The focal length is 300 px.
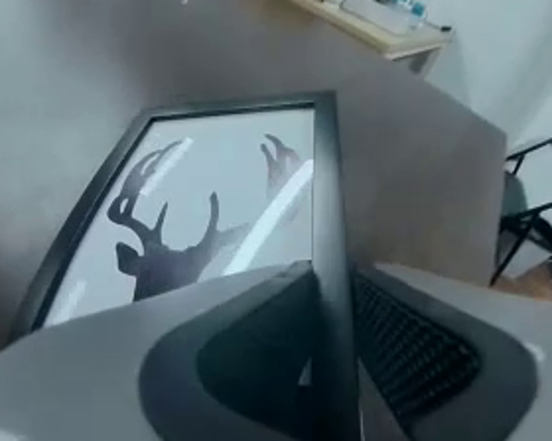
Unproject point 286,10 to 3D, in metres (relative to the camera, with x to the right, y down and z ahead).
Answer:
(0.007, -0.443, 0.535)

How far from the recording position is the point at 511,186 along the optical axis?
94.1cm

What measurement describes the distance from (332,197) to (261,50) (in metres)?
0.336

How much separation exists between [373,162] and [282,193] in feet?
0.583

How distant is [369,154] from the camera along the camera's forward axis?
0.937 feet

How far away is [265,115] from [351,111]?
0.212 metres

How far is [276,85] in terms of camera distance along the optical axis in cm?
32.2

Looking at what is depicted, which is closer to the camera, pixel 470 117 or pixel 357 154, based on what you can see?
pixel 357 154

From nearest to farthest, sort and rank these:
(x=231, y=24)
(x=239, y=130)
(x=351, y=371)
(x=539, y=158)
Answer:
1. (x=351, y=371)
2. (x=239, y=130)
3. (x=231, y=24)
4. (x=539, y=158)

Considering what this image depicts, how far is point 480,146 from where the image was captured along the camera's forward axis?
0.373 meters

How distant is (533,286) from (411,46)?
1338 millimetres

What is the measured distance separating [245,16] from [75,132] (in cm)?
39.0

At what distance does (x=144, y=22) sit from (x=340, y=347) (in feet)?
1.390

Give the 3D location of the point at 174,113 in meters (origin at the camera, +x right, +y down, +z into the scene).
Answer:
(-0.064, -0.062, 0.175)

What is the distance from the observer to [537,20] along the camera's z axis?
79.4 cm

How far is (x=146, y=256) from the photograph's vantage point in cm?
14.6

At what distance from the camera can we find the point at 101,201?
15.5 cm

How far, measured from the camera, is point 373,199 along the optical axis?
24.7 cm

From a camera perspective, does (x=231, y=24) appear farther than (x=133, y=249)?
Yes

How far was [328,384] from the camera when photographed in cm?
10.8

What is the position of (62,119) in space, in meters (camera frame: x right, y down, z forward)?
(-0.166, -0.065, 0.203)

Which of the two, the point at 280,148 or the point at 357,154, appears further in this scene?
the point at 357,154

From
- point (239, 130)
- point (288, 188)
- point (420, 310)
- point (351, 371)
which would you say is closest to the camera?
point (420, 310)
